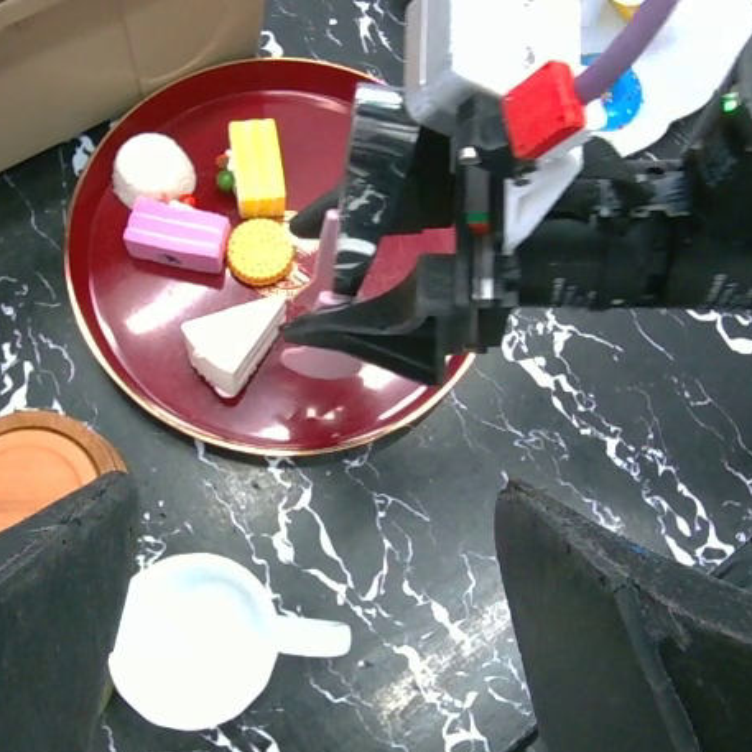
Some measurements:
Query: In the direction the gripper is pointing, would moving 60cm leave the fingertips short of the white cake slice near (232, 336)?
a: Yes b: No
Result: b
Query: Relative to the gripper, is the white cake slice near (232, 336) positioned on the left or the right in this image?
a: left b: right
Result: a
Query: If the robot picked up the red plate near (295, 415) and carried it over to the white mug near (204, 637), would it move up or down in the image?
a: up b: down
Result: b
